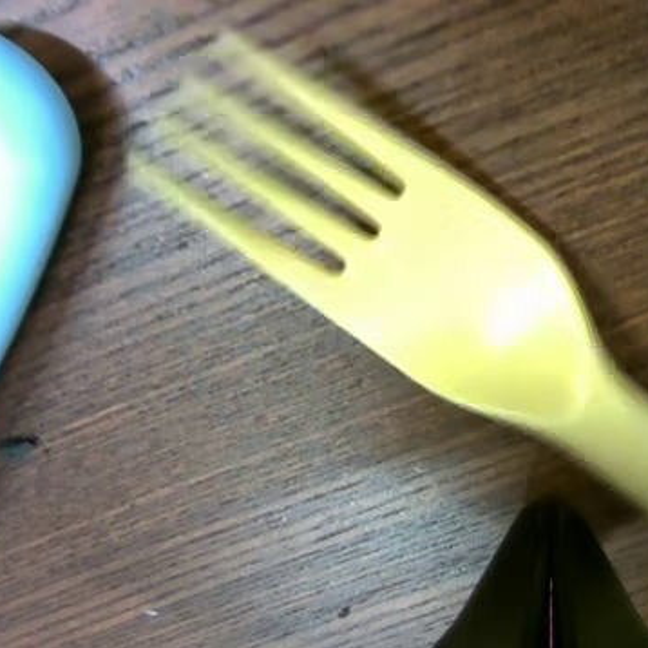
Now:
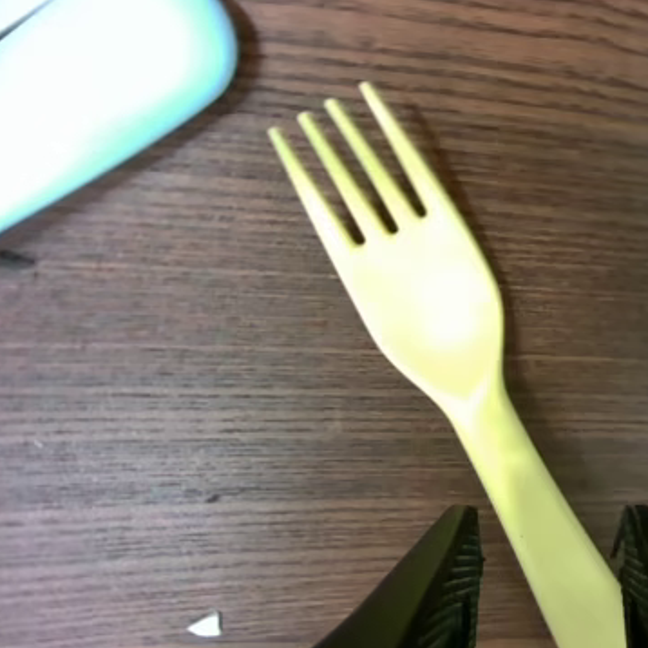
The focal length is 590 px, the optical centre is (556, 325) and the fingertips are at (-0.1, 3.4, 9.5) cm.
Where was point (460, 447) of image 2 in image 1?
[587, 472]
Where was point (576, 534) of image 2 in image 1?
out of view
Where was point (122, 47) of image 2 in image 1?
out of view
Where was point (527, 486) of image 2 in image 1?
out of view
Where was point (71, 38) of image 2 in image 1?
out of view
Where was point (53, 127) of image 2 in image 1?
out of view
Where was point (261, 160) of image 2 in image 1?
[182, 219]
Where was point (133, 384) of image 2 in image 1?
[201, 525]
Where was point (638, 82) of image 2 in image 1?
out of view
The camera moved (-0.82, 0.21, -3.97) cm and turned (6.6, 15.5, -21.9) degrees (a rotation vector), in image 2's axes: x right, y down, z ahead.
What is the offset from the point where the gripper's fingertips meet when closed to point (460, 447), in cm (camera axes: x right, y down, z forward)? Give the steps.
Match in image 1: (587, 472)
Lens distortion: small
Without the rotation = (587, 472) rotated by (-6.6, -15.5, 21.9) degrees = (351, 522)
Shift in x = 351 − 460 = -109 px
Pixels from centre = 351 − 556 = -205 px
Depth = (focal length × move right − pixels from centre × move ahead) ÷ shift = (590 × (-0.82) − (-205) × (-3.97)) ÷ (-109) = (-483.8 − 813.85) ÷ (-109) = -1297.65 ÷ (-109) = 11.9 cm
Right of the camera = (x − centre x) × depth ÷ focal length = (460 − 556) × 11.9 ÷ 590 = -1.9 cm
Down from the camera = (y − centre y) × depth ÷ focal length = (447 − 325) × 11.9 ÷ 590 = 2.5 cm
Offset = (right, down, depth) − fingertips = (-1.9, 2.5, 11.9) − (-0.1, 3.4, 9.5) = (-1.8, -0.9, 2.4) cm
Between the fingers? no
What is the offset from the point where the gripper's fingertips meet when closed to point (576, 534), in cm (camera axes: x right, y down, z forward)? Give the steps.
Match in image 1: out of view, so can't triangulate
Depth by eye ≈ 12.5 cm
Right of the camera = (x − centre x) × depth ÷ focal length = (576 − 556) × 12.5 ÷ 590 = 0.4 cm
Down from the camera = (y − centre y) × depth ÷ focal length = (534 − 325) × 12.5 ÷ 590 = 4.4 cm
Offset = (right, down, depth) − fingertips = (0.4, 4.4, 12.5) − (-0.1, 3.4, 9.5) = (0.5, 1.0, 3.0) cm
Between the fingers? no
